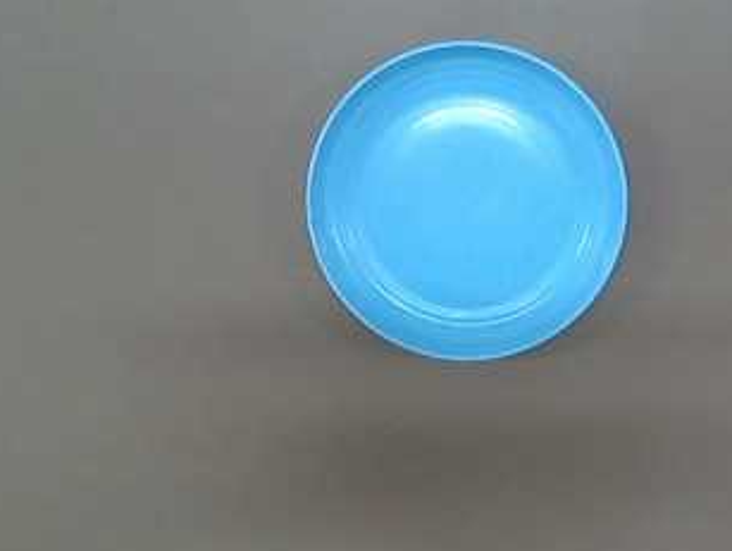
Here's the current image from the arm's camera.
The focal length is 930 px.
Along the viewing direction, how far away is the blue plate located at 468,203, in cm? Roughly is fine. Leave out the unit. 58
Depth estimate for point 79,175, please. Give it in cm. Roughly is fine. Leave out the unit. 62
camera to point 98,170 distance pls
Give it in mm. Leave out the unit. 619
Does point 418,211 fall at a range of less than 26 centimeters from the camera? No
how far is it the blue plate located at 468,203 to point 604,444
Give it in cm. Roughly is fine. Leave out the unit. 19
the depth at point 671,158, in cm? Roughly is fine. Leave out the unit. 57
